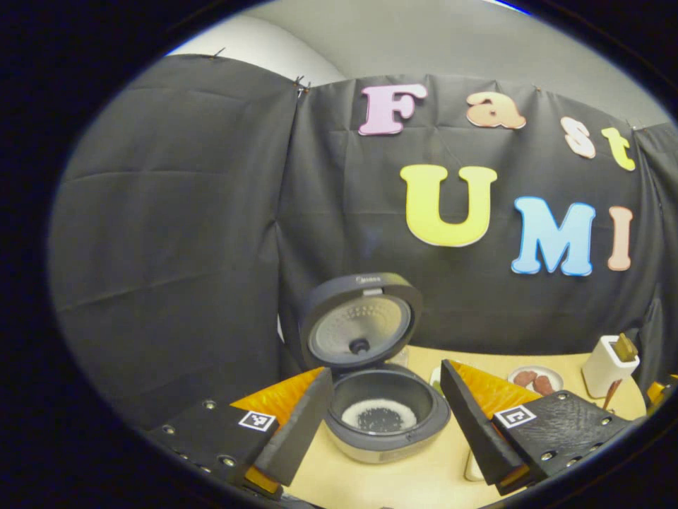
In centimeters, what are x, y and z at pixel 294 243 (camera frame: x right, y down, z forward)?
(-19.2, -5.3, 95.8)

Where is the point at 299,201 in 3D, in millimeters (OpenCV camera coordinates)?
(-174, -249, 920)

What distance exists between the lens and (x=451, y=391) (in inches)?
3.85

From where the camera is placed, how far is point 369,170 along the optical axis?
0.81 metres

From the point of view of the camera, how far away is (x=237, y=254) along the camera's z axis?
83.2cm

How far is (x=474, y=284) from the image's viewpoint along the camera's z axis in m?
0.69

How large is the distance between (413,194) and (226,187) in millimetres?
714

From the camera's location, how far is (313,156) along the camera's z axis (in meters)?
0.89

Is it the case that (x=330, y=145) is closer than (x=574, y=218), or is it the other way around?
(x=574, y=218)

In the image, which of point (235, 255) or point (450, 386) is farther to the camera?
point (235, 255)

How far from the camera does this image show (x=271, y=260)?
95.5cm

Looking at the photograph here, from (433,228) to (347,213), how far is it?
0.33m

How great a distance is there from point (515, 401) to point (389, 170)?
851mm

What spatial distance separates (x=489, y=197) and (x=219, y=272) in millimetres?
1028

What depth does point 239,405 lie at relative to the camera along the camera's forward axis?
83 millimetres

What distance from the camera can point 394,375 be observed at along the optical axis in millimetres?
424

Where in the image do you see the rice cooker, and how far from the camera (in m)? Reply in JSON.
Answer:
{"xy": [383, 417], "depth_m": 0.374}

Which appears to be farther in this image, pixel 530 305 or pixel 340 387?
pixel 530 305
